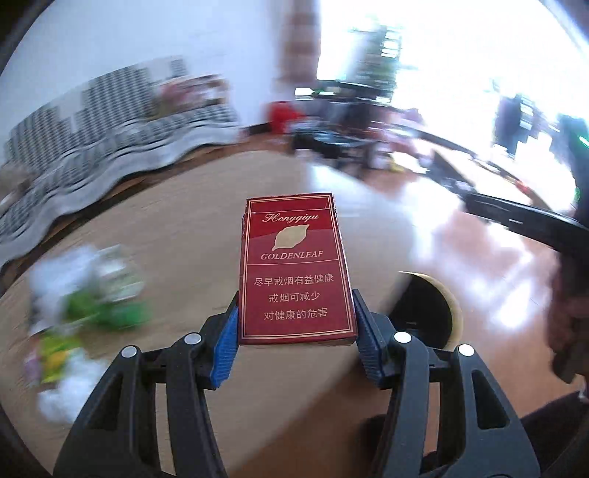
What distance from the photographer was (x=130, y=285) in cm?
23.5

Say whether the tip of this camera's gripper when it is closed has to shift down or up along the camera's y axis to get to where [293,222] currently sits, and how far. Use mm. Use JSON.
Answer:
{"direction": "up", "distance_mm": 45}

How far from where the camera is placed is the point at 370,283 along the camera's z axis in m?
0.274

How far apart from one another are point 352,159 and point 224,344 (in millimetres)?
1420

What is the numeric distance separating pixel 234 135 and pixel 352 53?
1.978 metres

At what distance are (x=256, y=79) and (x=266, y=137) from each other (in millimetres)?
642

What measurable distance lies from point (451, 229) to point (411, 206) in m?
0.300

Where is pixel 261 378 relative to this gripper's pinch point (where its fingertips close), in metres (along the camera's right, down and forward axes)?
(-0.033, 0.098, 0.055)

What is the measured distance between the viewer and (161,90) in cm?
106.4

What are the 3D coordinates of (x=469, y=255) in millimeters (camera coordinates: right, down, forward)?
(950, 86, 976)

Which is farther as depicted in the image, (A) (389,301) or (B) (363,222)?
(B) (363,222)

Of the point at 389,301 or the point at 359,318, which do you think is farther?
the point at 389,301

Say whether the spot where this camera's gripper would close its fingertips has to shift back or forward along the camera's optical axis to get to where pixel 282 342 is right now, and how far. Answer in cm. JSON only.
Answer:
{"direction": "back", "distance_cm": 3.4}

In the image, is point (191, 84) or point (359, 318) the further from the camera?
point (191, 84)

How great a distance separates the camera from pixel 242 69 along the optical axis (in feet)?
5.394

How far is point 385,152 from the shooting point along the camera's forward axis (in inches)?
60.19

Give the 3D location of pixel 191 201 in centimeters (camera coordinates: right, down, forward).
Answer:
(-20.4, -7.5, 40.6)

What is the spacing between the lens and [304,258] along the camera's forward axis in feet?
0.389

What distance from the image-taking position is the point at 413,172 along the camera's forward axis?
1.682m

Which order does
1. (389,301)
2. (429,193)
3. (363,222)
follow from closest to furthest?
1. (389,301)
2. (363,222)
3. (429,193)

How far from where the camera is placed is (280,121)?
215.5 centimetres

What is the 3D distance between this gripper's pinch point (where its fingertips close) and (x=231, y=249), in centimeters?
20.4

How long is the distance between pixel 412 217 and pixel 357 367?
483 mm

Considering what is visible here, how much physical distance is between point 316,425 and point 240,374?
48.3 cm

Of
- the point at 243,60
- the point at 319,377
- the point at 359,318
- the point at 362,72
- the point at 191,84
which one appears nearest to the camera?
the point at 359,318

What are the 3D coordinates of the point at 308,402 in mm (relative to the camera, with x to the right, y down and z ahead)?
(12, 149, 169)

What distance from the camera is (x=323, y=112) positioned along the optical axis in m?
2.392
